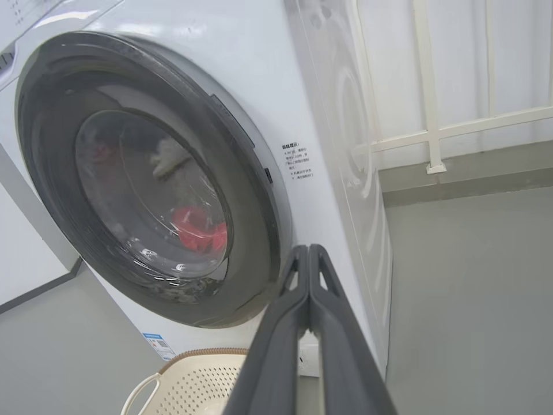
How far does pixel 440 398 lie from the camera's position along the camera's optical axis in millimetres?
464

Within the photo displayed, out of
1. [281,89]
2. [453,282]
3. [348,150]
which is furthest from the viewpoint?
[453,282]

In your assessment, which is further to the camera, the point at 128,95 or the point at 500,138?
the point at 500,138

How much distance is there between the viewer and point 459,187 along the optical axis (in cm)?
93.8

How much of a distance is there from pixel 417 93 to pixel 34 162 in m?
1.07

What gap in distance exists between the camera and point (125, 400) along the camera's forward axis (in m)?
0.71

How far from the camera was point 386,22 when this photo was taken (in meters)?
0.90

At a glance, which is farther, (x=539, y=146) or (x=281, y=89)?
(x=539, y=146)

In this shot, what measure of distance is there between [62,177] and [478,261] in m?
0.93

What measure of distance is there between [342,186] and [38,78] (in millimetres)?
431

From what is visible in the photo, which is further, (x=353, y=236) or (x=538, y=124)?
(x=538, y=124)

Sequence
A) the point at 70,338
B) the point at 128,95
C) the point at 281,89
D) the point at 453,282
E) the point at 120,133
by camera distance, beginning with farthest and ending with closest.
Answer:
the point at 70,338
the point at 453,282
the point at 120,133
the point at 128,95
the point at 281,89

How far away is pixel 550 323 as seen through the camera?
492 millimetres

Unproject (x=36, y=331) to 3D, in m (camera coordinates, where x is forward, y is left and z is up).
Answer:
(1.226, 1.010, -0.522)

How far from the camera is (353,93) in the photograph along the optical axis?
49.9 centimetres

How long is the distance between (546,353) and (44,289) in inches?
82.58

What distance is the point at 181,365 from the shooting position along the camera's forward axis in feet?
1.97

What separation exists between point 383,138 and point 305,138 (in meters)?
0.86

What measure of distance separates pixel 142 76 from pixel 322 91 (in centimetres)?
20.9

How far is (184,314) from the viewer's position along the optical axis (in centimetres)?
53.2

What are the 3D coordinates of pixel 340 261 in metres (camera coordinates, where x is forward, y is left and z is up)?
(0.394, -0.090, -0.076)

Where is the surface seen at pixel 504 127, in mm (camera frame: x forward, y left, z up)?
(975, -847, 297)

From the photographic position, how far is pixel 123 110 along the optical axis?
393 millimetres
